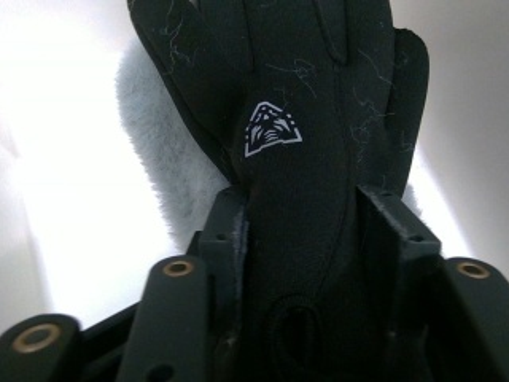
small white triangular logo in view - Yes
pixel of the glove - <295, 96>
